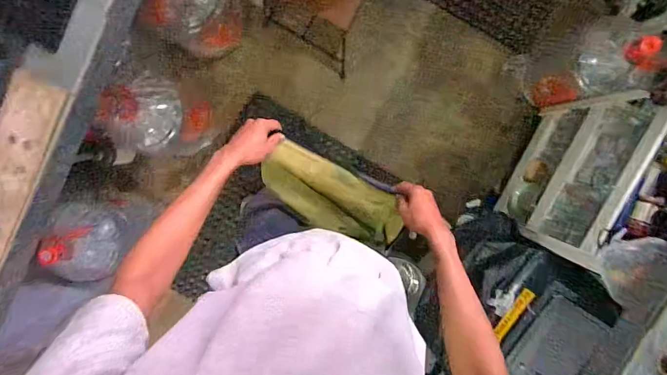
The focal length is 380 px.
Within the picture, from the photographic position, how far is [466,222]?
1449 mm

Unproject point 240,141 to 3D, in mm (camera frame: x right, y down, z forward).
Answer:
(-171, -84, 698)

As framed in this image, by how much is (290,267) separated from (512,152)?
1.345 m

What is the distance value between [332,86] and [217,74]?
47.1cm

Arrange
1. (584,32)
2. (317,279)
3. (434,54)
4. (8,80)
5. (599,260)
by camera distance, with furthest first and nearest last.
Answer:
(434,54) → (584,32) → (599,260) → (8,80) → (317,279)

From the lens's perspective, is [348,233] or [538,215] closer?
[348,233]

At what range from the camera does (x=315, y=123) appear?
5.585 feet

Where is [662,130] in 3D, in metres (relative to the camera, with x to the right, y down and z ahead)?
(0.818, -0.141, 0.940)

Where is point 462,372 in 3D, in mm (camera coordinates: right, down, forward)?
(193, 278, 568)

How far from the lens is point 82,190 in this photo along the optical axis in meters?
1.376

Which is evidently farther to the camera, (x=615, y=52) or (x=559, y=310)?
(x=615, y=52)

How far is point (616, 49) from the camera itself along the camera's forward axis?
3.954ft

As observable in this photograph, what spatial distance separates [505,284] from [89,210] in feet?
4.810

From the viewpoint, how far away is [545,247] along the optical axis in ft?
3.692

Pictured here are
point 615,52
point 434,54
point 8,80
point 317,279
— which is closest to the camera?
point 317,279

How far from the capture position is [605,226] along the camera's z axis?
0.958 meters

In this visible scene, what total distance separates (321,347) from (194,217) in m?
0.315

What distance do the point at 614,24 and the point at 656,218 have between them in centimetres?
67.5

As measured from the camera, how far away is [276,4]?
4.695 ft

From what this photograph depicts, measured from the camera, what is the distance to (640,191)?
3.215 ft

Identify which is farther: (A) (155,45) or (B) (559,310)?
(A) (155,45)

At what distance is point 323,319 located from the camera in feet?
1.530

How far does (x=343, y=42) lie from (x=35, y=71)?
106.6 centimetres
